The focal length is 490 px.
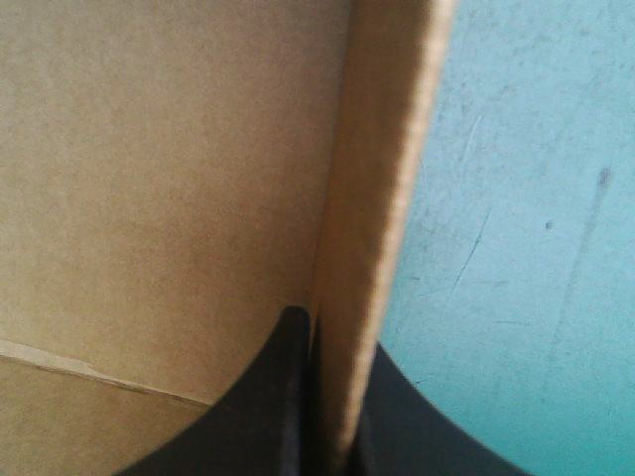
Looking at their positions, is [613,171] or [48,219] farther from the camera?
[613,171]

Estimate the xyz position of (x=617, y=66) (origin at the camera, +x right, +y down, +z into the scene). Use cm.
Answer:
(15.6, -7.7, 25.6)

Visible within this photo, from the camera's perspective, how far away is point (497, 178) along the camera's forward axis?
0.26 meters

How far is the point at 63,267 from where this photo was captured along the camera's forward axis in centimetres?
17.6

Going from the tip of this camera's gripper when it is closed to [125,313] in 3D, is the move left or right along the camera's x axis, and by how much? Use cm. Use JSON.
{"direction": "left", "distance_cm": 7.1}

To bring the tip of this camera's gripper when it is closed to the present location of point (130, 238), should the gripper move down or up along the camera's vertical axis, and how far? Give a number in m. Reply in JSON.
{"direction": "up", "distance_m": 0.024}

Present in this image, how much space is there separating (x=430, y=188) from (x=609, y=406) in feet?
0.49

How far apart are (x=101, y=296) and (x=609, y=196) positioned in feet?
0.81

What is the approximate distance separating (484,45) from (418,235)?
0.344ft

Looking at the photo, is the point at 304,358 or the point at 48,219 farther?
the point at 48,219

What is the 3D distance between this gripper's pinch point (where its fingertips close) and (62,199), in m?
0.11

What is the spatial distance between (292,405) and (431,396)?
8.13 inches

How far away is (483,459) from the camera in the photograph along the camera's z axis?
0.06 meters

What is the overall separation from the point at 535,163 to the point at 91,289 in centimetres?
21.7

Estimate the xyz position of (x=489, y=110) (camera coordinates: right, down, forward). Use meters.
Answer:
(0.091, -0.055, 0.257)

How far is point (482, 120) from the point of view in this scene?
0.845 feet

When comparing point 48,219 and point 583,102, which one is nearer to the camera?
point 48,219

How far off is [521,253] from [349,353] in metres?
0.21

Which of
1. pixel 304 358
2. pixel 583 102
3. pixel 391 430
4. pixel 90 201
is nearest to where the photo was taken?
pixel 391 430

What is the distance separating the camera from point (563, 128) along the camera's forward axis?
0.26m

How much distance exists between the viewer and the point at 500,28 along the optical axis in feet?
0.84

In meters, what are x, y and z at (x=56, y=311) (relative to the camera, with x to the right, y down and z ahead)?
(-0.095, 0.035, 0.180)

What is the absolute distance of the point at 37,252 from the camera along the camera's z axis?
17.5cm

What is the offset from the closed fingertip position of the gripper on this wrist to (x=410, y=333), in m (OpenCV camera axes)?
(0.049, 0.031, 0.139)

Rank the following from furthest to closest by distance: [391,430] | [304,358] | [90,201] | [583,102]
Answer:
[583,102], [90,201], [304,358], [391,430]

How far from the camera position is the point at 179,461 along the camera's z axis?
6.1 centimetres

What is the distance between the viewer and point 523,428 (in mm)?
262
